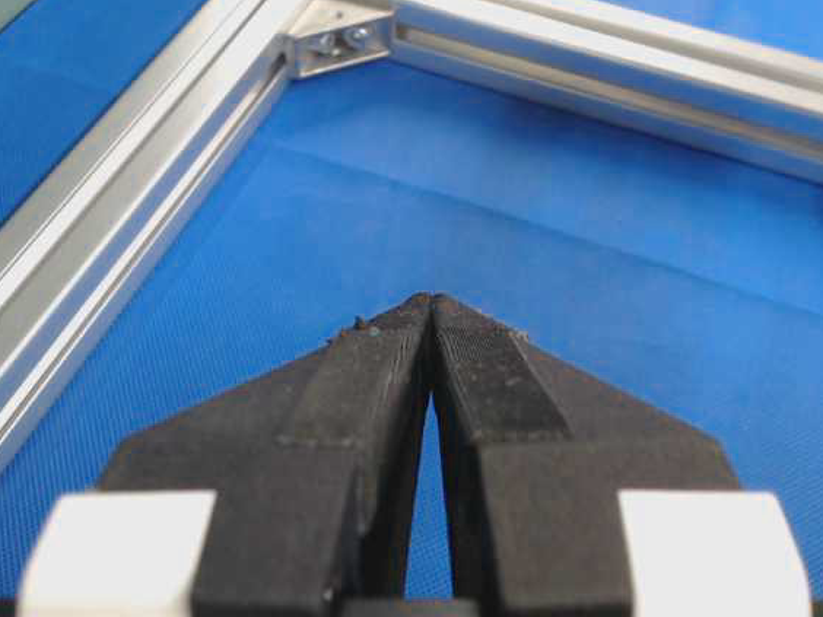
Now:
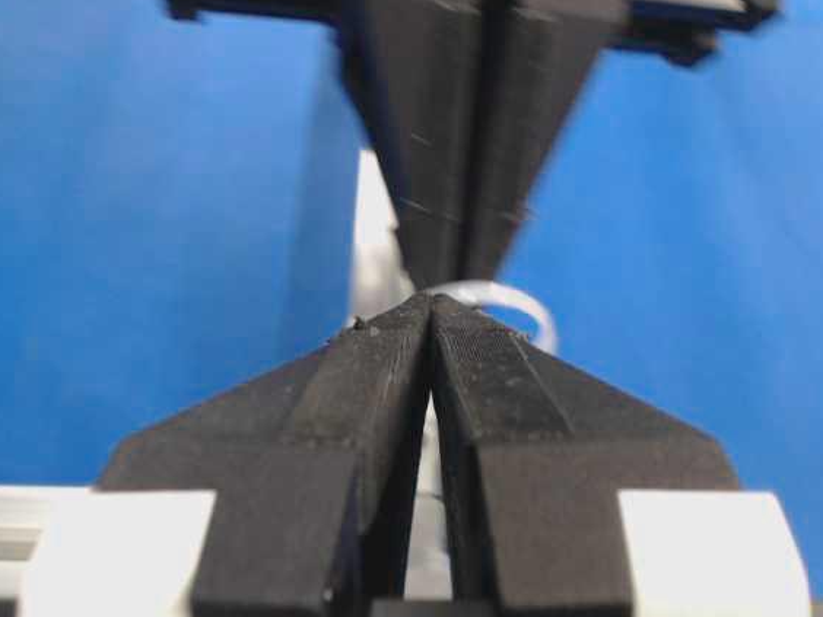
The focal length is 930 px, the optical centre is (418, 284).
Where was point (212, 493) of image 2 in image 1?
on the gripper
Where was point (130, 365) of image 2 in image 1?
out of view
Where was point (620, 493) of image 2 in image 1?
on the gripper
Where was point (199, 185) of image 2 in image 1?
hidden
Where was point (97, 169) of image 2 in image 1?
hidden
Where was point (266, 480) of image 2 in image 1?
on the gripper
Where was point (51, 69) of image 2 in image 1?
hidden
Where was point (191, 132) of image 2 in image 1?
hidden
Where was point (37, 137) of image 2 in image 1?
hidden
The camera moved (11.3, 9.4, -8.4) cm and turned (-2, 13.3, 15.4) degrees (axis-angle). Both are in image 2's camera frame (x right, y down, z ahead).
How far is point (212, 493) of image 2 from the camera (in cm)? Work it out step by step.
In image 1: it moves with the camera, so can't triangulate
Depth ≈ 7.1 cm
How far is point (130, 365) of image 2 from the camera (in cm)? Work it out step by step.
In image 1: out of view, so can't triangulate
Depth ≈ 28.1 cm
